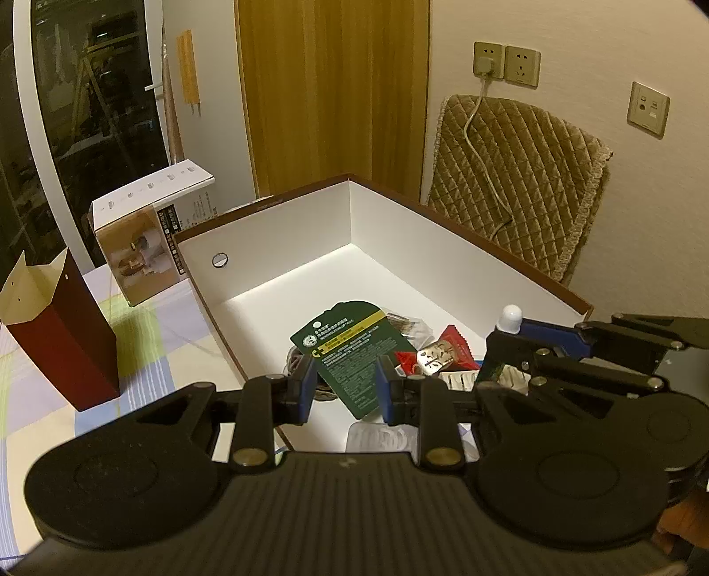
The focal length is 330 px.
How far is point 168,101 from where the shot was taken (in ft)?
3.30

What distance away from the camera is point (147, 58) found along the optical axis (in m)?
1.03

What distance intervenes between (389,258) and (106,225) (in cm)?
37.5

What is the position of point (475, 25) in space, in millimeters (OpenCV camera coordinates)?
(297, -601, 555)

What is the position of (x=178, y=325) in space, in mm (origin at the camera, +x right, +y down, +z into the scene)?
(-216, 54, 378)

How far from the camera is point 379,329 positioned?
31.7 cm

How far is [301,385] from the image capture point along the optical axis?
0.11m

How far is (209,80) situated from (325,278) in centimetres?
57.9

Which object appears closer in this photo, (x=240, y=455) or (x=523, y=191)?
(x=240, y=455)

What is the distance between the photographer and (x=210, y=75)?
601mm

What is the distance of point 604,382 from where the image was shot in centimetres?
9.8

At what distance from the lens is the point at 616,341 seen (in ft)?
0.43

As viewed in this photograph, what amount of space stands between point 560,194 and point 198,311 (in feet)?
2.19

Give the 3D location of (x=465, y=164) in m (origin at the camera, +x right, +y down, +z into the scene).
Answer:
(0.275, -0.276, 0.707)

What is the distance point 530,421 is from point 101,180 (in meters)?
1.80

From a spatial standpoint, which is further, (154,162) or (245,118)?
(154,162)

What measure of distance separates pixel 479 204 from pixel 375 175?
27.1 centimetres

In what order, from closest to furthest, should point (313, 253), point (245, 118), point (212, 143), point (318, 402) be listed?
point (318, 402) < point (313, 253) < point (245, 118) < point (212, 143)

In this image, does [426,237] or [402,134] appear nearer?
[426,237]

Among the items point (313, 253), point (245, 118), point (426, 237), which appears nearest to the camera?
point (426, 237)

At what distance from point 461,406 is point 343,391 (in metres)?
0.19

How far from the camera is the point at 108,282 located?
17.50 inches

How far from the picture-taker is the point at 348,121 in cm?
66.9
